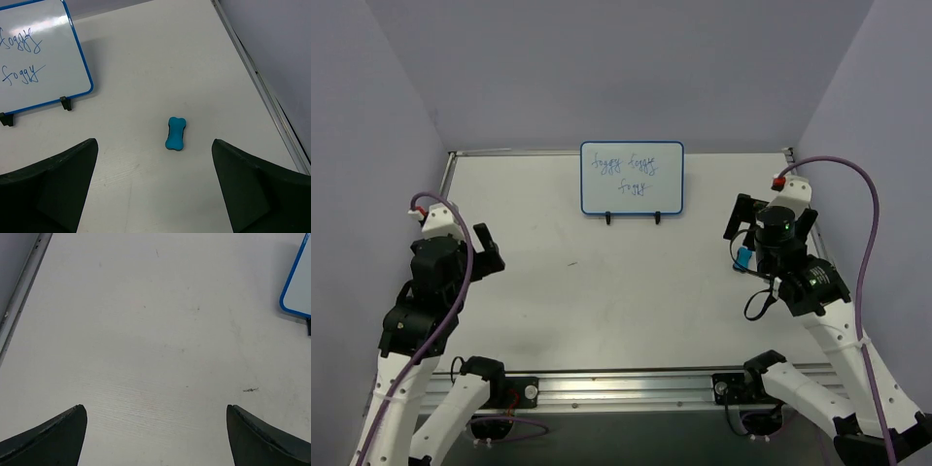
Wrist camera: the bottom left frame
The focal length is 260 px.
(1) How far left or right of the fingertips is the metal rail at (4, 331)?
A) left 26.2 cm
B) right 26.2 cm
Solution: A
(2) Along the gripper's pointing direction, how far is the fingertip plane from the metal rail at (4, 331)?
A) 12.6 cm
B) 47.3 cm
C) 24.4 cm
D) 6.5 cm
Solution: C
